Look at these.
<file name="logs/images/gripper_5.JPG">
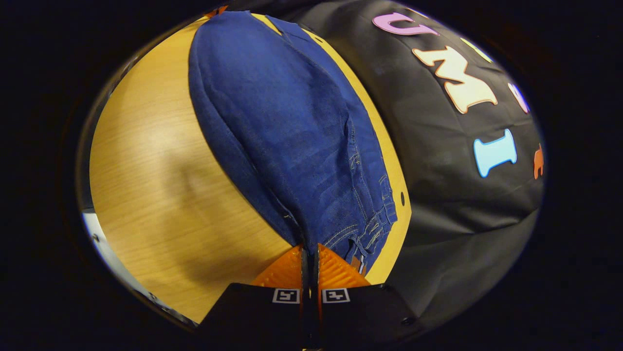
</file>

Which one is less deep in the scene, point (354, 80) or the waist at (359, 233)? The waist at (359, 233).
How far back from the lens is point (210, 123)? 9.3 centimetres.
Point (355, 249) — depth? 17.9 centimetres.
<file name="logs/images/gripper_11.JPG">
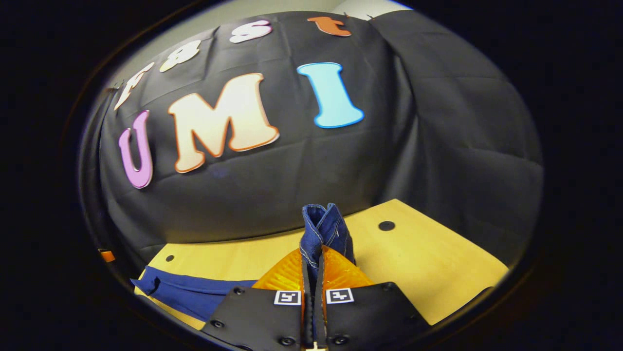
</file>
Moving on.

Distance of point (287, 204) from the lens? 48.1 centimetres.
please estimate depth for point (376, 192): 56.1 centimetres.
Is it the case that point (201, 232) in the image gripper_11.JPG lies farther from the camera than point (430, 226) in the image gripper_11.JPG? Yes.
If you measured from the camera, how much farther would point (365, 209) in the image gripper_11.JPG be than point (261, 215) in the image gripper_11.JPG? 9.5 centimetres.
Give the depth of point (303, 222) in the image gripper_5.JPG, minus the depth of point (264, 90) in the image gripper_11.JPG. -27.4 centimetres.
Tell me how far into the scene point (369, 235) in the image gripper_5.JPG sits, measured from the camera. 21.1 centimetres.
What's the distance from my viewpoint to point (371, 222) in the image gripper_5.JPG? 22.3 centimetres.
